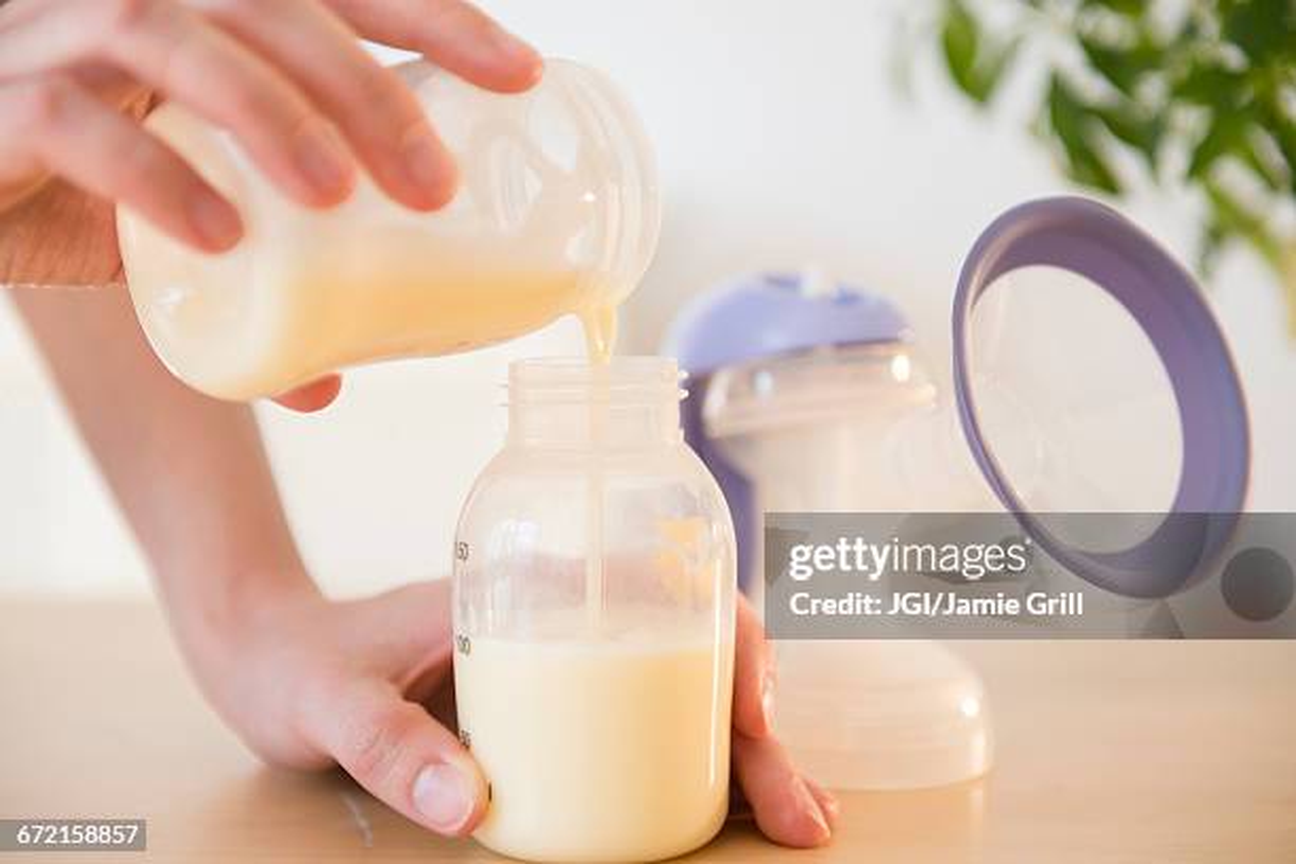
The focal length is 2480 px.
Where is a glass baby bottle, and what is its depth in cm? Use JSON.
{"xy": [399, 259], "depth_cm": 51.4}
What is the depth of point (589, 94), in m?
0.547
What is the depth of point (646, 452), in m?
0.569
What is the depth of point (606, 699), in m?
0.547
